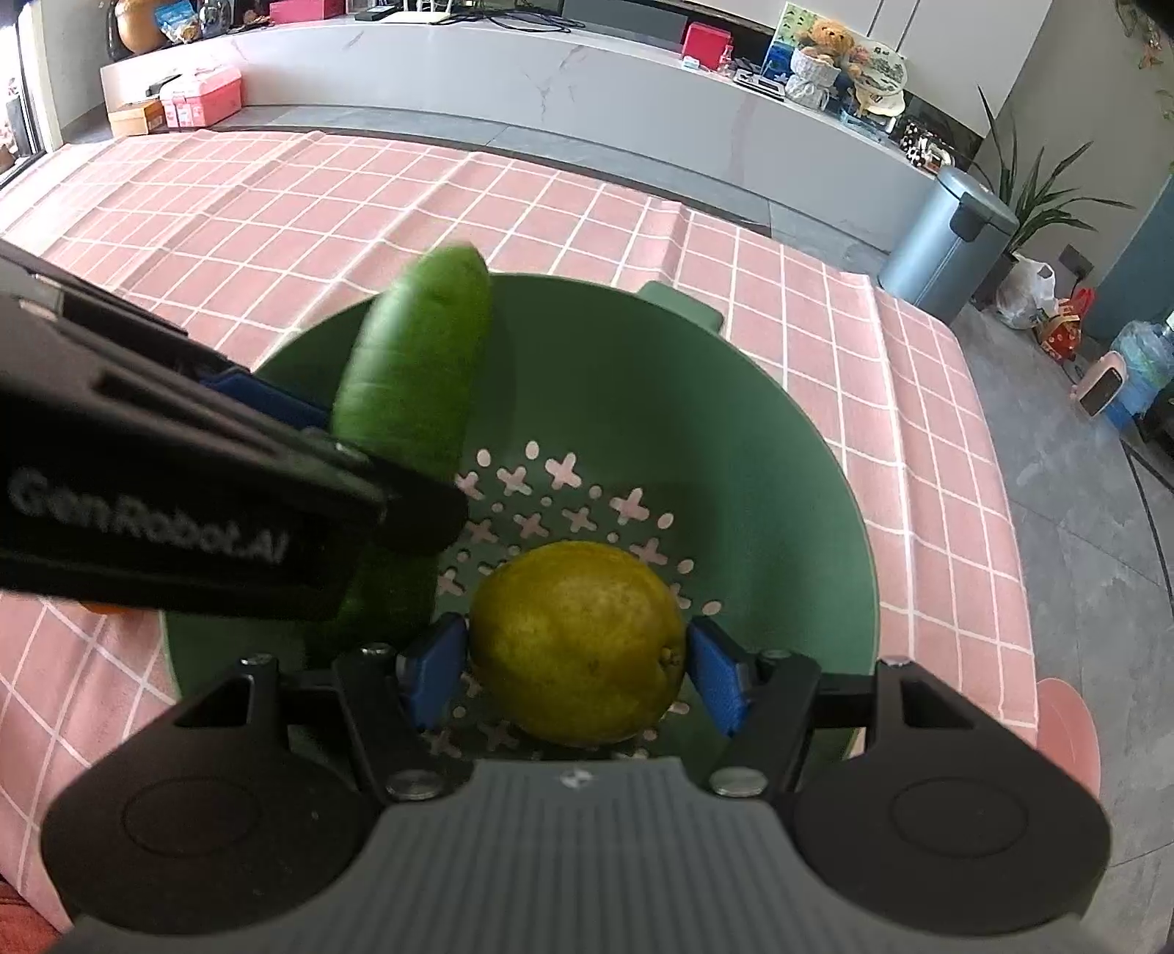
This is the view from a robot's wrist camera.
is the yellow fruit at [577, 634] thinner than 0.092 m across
yes
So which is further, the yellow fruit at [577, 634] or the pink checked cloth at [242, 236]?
the pink checked cloth
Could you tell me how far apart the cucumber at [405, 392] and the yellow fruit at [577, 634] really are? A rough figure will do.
7 cm
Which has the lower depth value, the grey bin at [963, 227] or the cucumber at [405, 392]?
the cucumber
